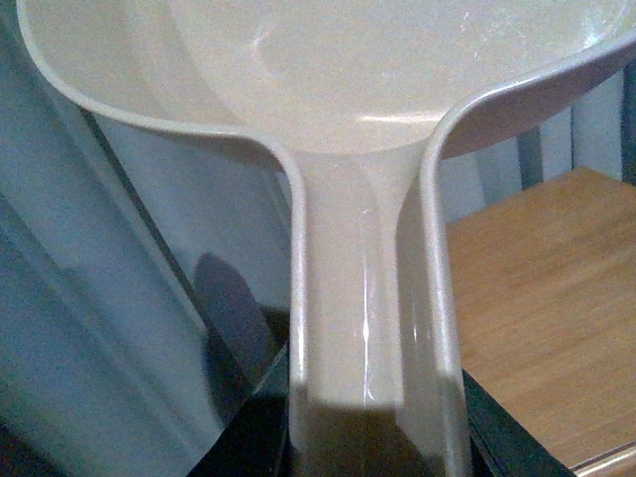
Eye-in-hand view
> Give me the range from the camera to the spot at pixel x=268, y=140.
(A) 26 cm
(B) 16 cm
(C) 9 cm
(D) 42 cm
(C) 9 cm
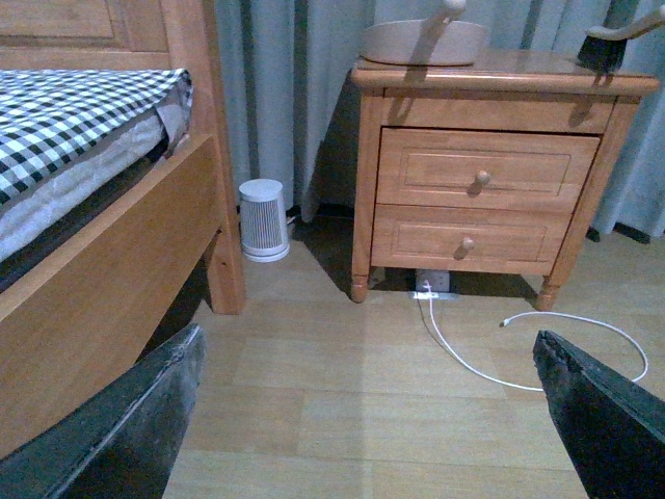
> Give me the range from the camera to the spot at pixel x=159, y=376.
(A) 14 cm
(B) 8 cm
(B) 8 cm
